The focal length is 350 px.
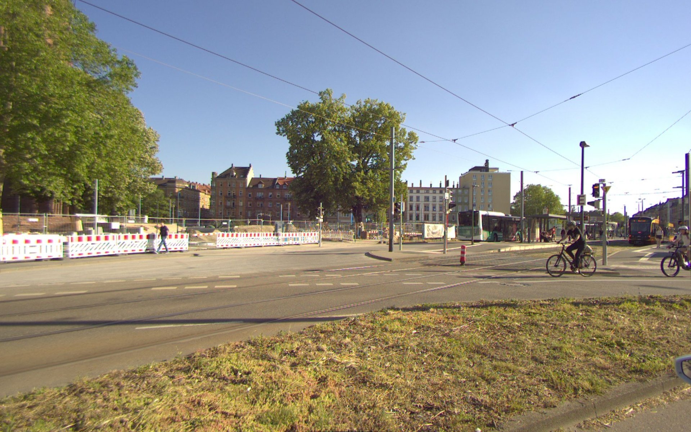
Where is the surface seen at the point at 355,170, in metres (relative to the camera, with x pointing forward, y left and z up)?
(48.87, -1.06, 6.45)

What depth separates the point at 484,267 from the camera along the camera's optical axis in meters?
13.1

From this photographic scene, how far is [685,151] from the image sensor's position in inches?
1051

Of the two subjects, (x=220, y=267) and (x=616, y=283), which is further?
(x=220, y=267)

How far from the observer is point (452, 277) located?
34.1 ft

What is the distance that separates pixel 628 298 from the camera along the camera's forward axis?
6.30m

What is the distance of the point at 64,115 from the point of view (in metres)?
22.1

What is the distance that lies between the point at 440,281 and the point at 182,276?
7.06 metres

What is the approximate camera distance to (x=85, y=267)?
12207 millimetres

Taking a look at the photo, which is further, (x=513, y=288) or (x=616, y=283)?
(x=616, y=283)

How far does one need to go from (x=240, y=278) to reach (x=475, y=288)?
239 inches

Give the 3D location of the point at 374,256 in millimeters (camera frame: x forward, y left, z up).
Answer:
(17039, -1291, -1742)

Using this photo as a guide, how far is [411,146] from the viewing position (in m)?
59.1

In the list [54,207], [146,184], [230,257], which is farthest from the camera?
[54,207]

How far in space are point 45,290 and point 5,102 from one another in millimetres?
23552

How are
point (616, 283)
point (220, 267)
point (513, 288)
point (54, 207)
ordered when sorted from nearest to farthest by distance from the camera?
1. point (513, 288)
2. point (616, 283)
3. point (220, 267)
4. point (54, 207)

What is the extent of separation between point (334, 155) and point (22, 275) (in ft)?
147

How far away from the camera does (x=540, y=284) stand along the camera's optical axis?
9.07 metres

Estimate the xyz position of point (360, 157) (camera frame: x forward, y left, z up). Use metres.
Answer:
(55.69, -1.95, 9.15)

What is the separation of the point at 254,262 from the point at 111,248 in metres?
9.46

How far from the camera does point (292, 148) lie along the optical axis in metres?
55.5

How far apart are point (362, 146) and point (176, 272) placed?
4686cm

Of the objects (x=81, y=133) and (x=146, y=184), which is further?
(x=146, y=184)
